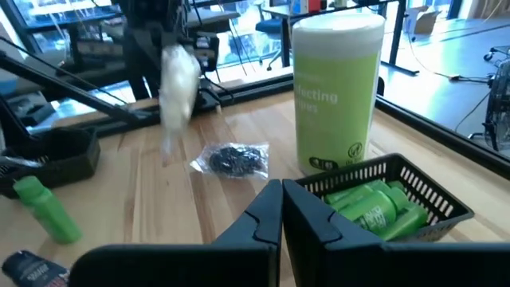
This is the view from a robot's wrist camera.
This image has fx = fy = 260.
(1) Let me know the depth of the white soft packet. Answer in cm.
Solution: 27.2 centimeters
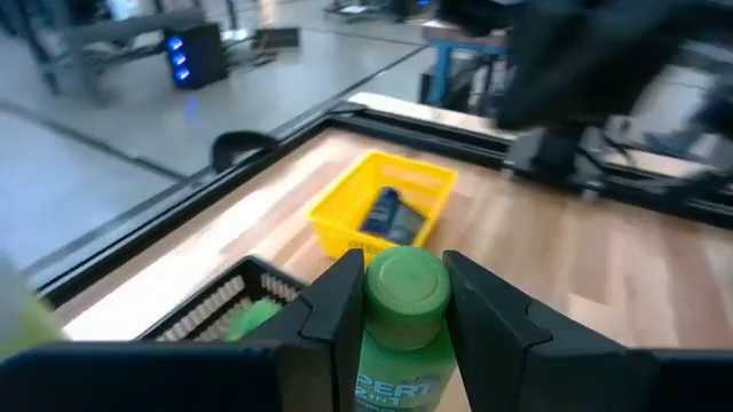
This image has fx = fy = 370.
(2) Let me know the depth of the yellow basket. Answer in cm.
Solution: 45.4 centimeters
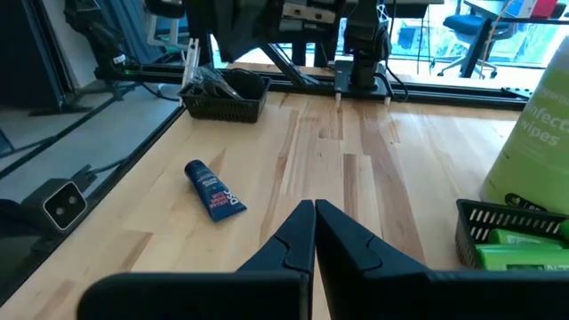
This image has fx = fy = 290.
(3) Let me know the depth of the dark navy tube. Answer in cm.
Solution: 36.1 centimeters
